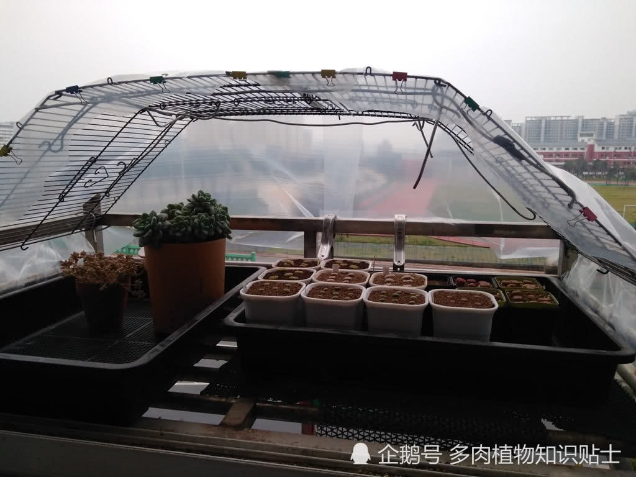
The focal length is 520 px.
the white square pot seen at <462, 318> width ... 0.075 m
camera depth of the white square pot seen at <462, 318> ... 0.653 m
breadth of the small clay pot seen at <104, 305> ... 0.076 m
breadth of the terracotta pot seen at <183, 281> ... 0.127 m
